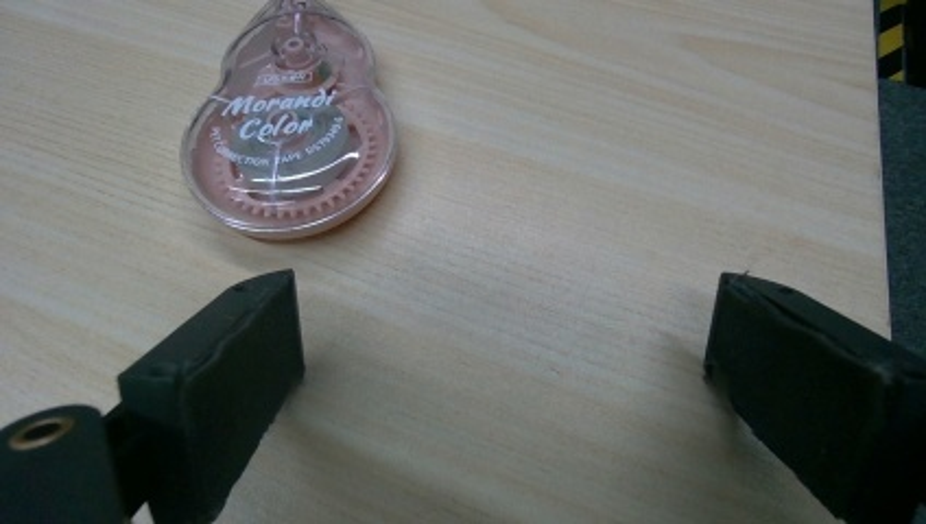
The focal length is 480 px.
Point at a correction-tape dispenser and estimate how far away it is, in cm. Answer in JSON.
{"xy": [289, 132], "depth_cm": 10.9}
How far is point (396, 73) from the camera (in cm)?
14.3
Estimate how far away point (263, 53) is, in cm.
12.5
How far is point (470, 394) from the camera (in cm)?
9.8
